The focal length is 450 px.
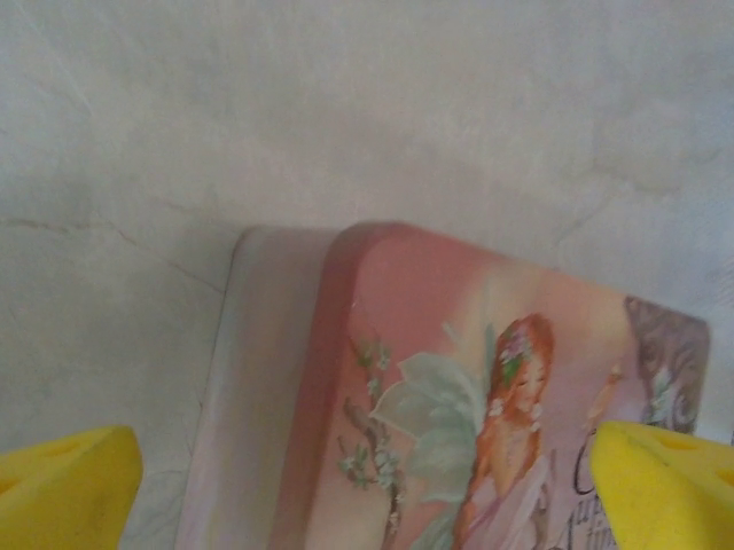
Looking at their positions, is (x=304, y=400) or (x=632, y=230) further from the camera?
(x=632, y=230)

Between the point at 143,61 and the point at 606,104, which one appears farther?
the point at 606,104

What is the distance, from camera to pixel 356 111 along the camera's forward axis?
196mm

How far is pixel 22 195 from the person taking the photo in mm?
133

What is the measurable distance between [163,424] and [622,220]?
0.341m

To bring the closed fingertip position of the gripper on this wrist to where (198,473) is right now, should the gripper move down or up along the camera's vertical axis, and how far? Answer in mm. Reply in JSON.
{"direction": "down", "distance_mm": 37}

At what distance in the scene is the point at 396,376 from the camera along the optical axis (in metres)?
0.111

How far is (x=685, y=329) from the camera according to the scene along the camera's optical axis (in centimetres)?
21.9

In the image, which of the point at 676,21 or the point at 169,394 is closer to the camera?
the point at 169,394

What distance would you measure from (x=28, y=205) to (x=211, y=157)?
0.059 meters

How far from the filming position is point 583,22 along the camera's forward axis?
286 millimetres

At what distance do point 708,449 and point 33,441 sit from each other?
0.579 ft

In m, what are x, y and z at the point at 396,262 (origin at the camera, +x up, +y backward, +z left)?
(0.003, -0.107, -0.008)

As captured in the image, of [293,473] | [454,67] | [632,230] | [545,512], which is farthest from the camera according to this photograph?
[632,230]

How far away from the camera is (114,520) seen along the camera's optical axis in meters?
0.085

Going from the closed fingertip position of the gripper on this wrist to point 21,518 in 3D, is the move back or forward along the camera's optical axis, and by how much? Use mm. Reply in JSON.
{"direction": "back", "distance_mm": 30}

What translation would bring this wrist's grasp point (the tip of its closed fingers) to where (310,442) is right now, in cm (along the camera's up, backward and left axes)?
(-0.3, -1.1, 1.2)

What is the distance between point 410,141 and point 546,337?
4.50 inches

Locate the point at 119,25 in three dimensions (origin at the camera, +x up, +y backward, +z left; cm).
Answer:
(8.0, -14.2, 7.7)

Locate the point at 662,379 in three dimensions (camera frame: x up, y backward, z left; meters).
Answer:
(-0.049, -0.209, -0.142)

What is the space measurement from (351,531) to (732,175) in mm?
559

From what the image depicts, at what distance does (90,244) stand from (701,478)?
0.537ft

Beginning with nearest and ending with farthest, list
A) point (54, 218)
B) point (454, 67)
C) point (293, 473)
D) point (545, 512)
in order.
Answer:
point (293, 473), point (54, 218), point (545, 512), point (454, 67)

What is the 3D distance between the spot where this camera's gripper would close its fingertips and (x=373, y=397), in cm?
1.6

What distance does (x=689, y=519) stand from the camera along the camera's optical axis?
0.220 feet

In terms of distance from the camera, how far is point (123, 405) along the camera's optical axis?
155 mm

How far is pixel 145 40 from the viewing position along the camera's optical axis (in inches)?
5.77
